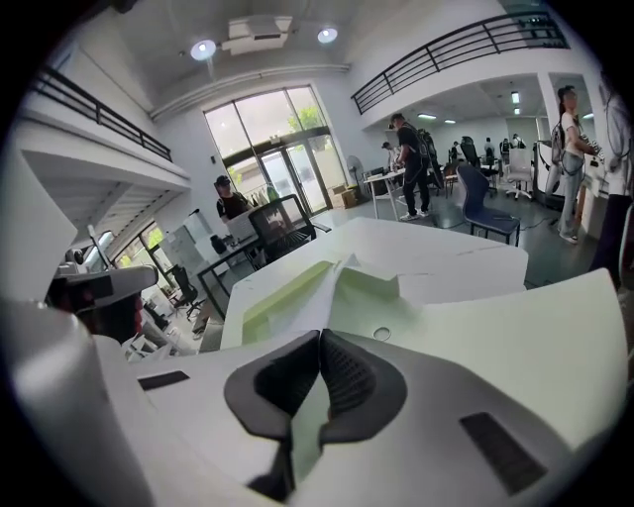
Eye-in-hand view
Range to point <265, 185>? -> 4.49 meters
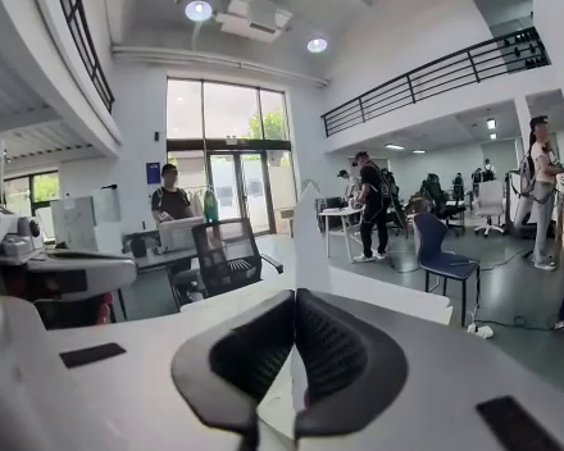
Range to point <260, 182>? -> 5.92 meters
